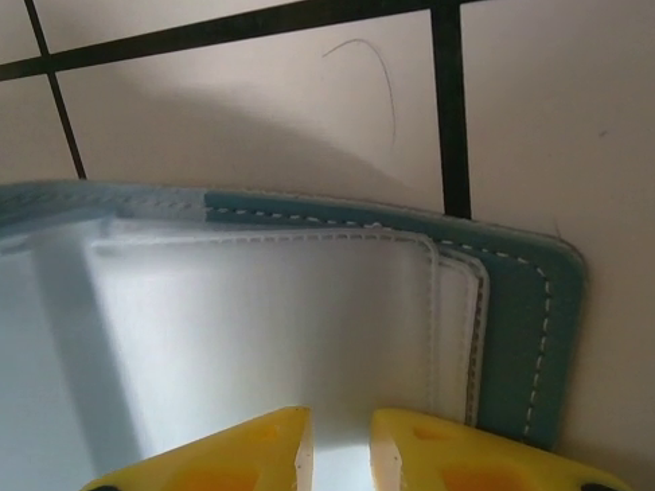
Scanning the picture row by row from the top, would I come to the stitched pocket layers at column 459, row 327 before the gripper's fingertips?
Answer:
Yes.
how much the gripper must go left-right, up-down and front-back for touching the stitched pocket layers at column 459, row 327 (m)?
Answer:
Right 0.02 metres, up 0.03 metres, back 0.00 metres.
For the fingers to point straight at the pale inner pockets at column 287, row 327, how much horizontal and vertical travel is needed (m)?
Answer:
Left 0.01 metres, up 0.02 metres.
